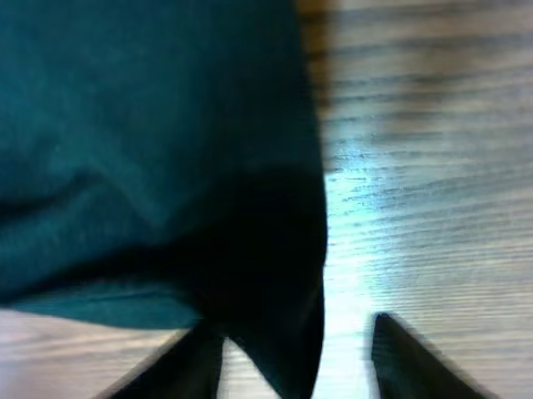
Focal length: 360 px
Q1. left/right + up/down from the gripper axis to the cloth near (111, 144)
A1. left 6.0 centimetres and up 3.9 centimetres

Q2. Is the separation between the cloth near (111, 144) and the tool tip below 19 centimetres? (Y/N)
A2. Y

